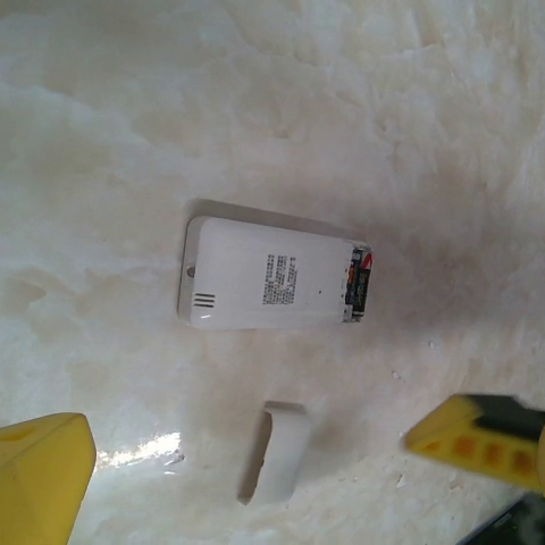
Would a right-to-left scan of this photo reach the white remote control before the batteries? Format: JSON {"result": "no"}
If a cursor that belongs on the batteries sat on the white remote control instead, which way would it be off, right or left? Format: JSON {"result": "left"}
